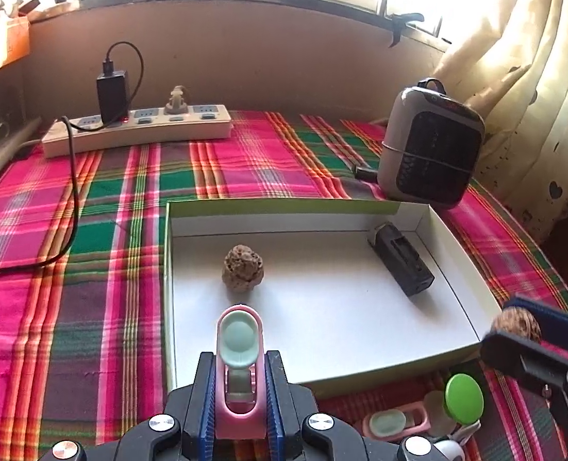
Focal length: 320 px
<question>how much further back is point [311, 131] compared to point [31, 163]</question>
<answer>16.0 cm</answer>
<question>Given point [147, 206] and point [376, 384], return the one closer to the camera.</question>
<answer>Point [376, 384]</answer>
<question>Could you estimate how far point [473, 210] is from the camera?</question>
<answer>39.7 cm</answer>
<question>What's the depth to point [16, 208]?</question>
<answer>24.1 cm</answer>
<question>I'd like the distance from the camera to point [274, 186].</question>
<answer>32.2 cm</answer>
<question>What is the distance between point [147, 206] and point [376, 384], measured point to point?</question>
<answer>23.5 cm</answer>
